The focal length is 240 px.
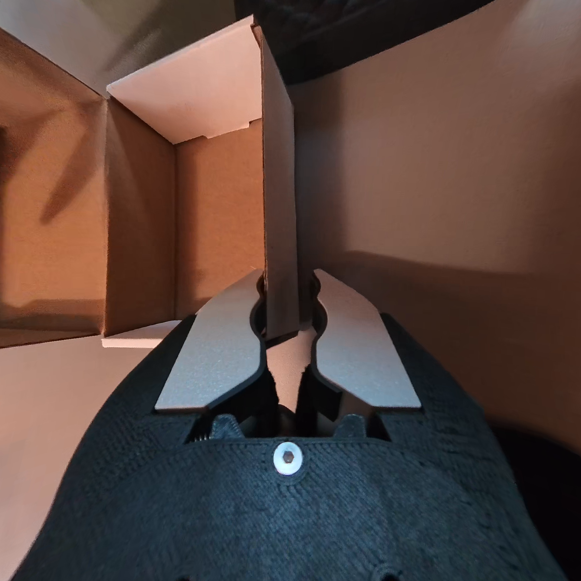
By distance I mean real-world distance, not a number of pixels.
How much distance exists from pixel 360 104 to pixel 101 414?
195 mm

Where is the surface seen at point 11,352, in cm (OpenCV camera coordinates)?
(-30.1, 6.7, 26.3)

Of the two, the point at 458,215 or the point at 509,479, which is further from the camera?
the point at 458,215

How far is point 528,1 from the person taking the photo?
0.125 metres

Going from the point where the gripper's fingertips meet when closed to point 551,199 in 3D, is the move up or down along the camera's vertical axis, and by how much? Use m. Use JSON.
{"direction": "up", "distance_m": 0.035}

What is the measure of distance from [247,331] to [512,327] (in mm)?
131

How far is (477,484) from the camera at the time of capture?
49 millimetres

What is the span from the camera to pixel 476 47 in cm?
13.2

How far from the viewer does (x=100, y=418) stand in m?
0.060

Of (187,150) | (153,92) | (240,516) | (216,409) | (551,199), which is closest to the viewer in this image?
(240,516)

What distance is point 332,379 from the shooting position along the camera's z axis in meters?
0.069

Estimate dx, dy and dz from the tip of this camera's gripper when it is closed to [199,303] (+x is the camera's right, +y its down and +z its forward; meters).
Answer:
(-0.068, 0.019, 0.039)

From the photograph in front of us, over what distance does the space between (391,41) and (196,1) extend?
0.566ft

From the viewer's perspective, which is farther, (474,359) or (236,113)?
(236,113)

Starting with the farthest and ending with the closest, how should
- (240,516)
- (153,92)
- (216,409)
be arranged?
(153,92), (216,409), (240,516)

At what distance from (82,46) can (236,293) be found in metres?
0.342

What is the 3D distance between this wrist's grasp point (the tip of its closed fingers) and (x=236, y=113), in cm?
11.8

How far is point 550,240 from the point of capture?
0.386 feet

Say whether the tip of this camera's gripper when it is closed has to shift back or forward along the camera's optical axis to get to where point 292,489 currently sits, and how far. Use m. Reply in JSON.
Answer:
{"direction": "back", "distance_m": 0.099}

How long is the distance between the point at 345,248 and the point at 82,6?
375mm

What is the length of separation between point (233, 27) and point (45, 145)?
14.0cm

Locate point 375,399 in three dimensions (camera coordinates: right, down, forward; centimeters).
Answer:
(2.2, 2.9, 6.4)

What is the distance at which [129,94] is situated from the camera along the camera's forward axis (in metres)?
0.152

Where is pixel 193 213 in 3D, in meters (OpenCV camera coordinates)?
(-0.075, -0.060, 0.189)

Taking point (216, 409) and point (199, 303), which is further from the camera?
point (199, 303)

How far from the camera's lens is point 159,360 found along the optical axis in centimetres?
7.5

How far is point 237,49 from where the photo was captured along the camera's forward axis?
0.416 ft
